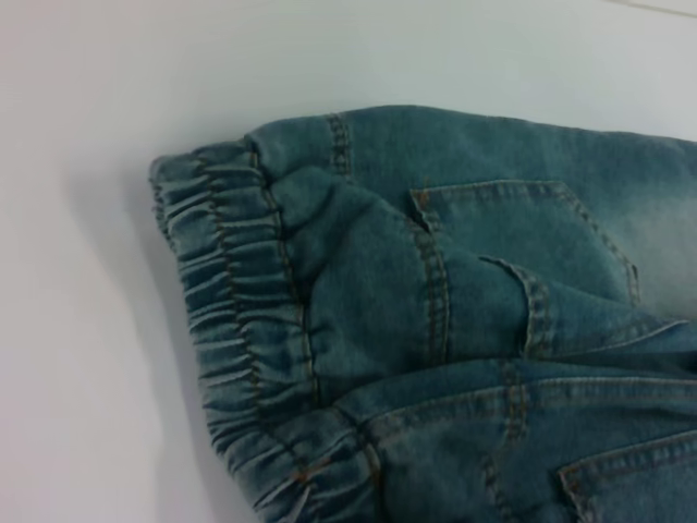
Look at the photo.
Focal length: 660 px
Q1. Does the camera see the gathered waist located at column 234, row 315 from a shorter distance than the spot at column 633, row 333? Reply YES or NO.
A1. YES

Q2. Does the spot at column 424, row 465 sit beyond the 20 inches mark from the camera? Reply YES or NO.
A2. NO

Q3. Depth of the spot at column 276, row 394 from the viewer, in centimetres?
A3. Relative to the camera, the spot at column 276, row 394 sits at a depth of 24.5 centimetres.

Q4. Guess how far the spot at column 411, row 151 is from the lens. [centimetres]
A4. The spot at column 411, row 151 is at a depth of 32.9 centimetres.

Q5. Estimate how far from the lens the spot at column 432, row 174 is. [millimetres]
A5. From the lens, the spot at column 432, row 174 is about 331 millimetres away.

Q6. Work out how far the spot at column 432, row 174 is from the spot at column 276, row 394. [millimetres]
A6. The segment joining the spot at column 432, row 174 and the spot at column 276, row 394 has a length of 145 millimetres.

